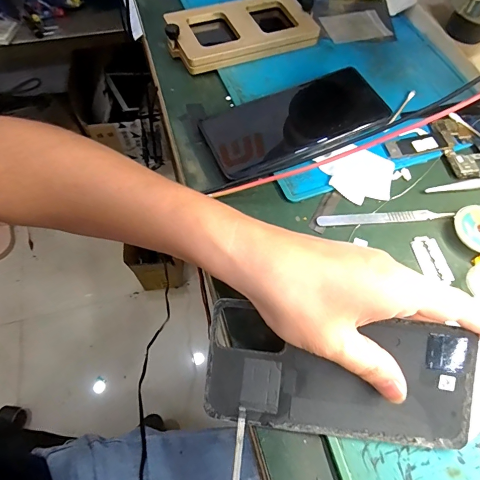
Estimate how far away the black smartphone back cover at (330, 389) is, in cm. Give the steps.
Opposite edges: (207, 358), (473, 390)
Real span ≈ 16.4 cm
Span in pixels = √((473 - 207)² + (390 - 358)²) = 268 px
Focal length ≈ 360 px
Distance from the camera = focal length × real span / span in pixels = 360 × 16.4 / 268 = 22.0 cm
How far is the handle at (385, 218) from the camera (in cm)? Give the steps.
Opposite edges: (316, 222), (455, 213)
Real span ≈ 11.6 cm
Span in pixels = √((455 - 316)² + (222 - 213)²) = 139 px
Distance from the camera = focal length × real span / span in pixels = 360 × 11.6 / 139 = 30.0 cm
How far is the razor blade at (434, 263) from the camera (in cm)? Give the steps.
Opposite edges: (424, 235), (449, 285)
Real span ≈ 4.4 cm
Span in pixels = √((449 - 424)² + (285 - 235)²) = 56 px
Distance from the camera = focal length × real span / span in pixels = 360 × 4.4 / 56 = 28.3 cm
